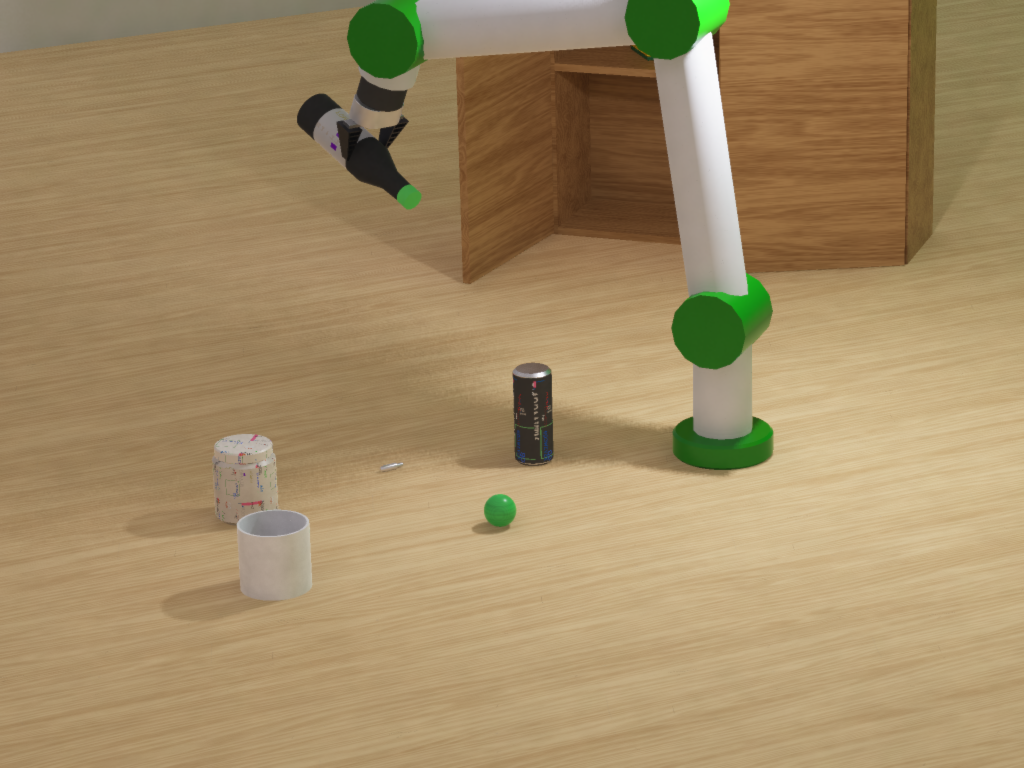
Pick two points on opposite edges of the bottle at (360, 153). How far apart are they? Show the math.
Actual span ~ 5.8 cm
Opposite edges: (346, 169), (374, 138)
Apparent span = sqrt((374 - 346)**2 + (169 - 138)**2) = 42 px
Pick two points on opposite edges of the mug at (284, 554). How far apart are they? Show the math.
Actual span ~ 8.8 cm
Opposite edges: (239, 557), (310, 553)
Apparent span = sqrt((310 - 239)**2 + (557 - 553)**2) = 71 px
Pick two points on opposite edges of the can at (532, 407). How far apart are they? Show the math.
Actual span ~ 14.1 cm
Opposite edges: (532, 363), (534, 465)
Apparent span = sqrt((534 - 532)**2 + (465 - 363)**2) = 102 px
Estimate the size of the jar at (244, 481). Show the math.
Actual span ~ 10.8 cm
Opposite edges: (242, 434), (247, 514)
Apparent span = sqrt((247 - 242)**2 + (514 - 434)**2) = 80 px
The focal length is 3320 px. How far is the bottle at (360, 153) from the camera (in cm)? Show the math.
Depth = focal length * actual span / apparent span = 3320 * 5.8 / 42 = 458.5 cm
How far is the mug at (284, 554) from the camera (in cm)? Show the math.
Depth = focal length * actual span / apparent span = 3320 * 8.8 / 71 = 411.5 cm
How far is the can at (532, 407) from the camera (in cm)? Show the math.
Depth = focal length * actual span / apparent span = 3320 * 14.1 / 102 = 458.9 cm
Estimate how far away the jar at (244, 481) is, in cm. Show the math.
Depth = focal length * actual span / apparent span = 3320 * 10.8 / 80 = 448.2 cm
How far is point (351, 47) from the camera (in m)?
4.503
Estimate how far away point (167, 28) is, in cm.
695.1
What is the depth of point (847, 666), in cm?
390.3
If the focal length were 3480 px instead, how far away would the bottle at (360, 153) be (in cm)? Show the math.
Depth = focal length * actual span / apparent span = 3480 * 5.8 / 42 = 480.6 cm
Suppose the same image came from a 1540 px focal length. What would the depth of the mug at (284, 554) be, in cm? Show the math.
Depth = focal length * actual span / apparent span = 1540 * 8.8 / 71 = 190.9 cm
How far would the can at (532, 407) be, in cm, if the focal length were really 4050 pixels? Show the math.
Depth = focal length * actual span / apparent span = 4050 * 14.1 / 102 = 559.9 cm
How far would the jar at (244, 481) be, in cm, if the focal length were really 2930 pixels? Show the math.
Depth = focal length * actual span / apparent span = 2930 * 10.8 / 80 = 395.6 cm
